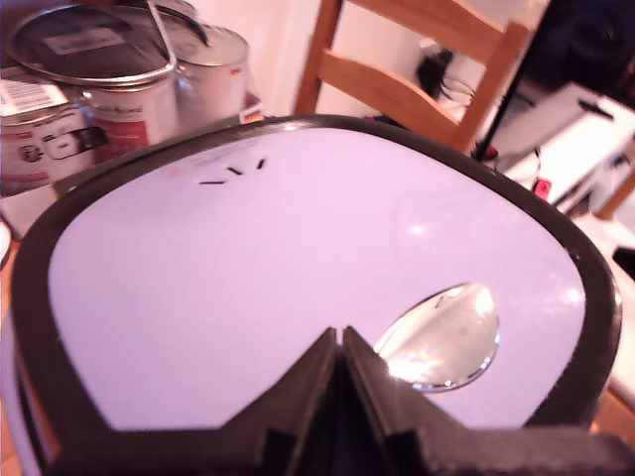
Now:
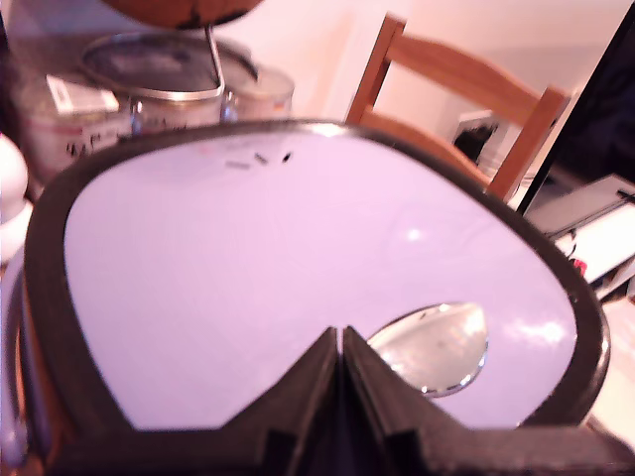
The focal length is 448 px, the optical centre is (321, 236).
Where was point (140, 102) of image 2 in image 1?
[88, 92]
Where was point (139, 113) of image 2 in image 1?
[88, 102]
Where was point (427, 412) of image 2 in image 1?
on the gripper
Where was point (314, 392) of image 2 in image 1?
on the gripper
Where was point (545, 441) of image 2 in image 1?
on the gripper
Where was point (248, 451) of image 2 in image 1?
on the gripper
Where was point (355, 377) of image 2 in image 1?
on the gripper
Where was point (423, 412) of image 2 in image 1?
on the gripper
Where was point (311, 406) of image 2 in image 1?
on the gripper
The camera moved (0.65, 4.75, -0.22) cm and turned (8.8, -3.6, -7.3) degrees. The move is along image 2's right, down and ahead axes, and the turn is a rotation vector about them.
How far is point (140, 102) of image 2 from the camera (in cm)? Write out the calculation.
Same point in image 1: (88, 92)
Lens distortion: small
Without the rotation = (88, 92) rotated by (-8.8, 3.6, 7.3) degrees = (145, 143)
Disparity in y = 143 - 102 = 41 px
Pixels from centre = 143 - 236 = -93 px
Depth = (focal length * move down - pixels from centre * move ahead) / disparity = (448 * 4.75 - (-93) * (-0.22)) / 41 = (2128 - 20.46) / 41 = 2107.54 / 41 = 51.4 cm
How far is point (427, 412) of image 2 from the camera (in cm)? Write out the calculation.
Same point in image 1: it moves with the camera, so can't triangulate
Depth ~ 8.3 cm
